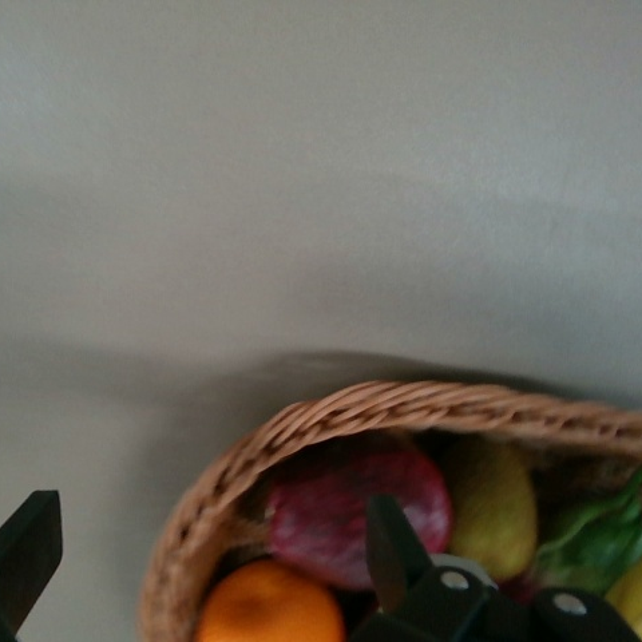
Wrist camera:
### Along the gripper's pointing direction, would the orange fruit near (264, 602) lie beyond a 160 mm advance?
nope

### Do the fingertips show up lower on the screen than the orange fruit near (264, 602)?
nope

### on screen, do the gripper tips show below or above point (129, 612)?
above

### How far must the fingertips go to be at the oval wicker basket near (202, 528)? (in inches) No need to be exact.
3 in

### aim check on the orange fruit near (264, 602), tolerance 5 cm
nope

